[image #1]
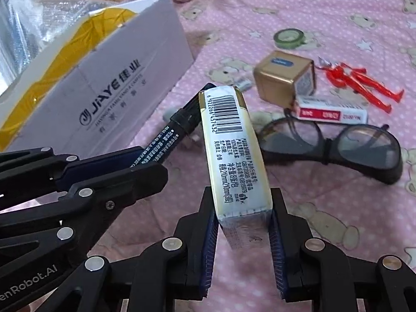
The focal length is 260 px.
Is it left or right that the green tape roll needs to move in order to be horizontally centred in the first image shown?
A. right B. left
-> B
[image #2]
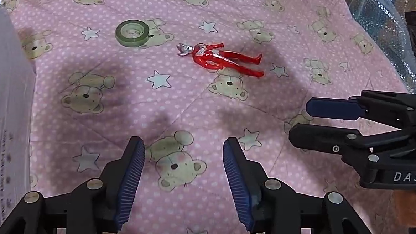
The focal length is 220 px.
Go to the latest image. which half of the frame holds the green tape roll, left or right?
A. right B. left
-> B
